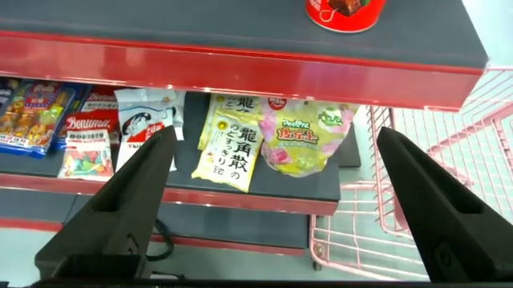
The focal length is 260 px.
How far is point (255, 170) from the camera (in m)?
0.615
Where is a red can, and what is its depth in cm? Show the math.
Pixel: (346, 16)
Edges: (309, 16), (378, 16)
Apparent size = 378 - 309 = 69 px
True size: about 5.6 cm
Depth = focal length * true size / apparent size = 260 * 5.6 / 69 = 21.1 cm
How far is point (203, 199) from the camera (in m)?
0.609
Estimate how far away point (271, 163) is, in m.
0.598
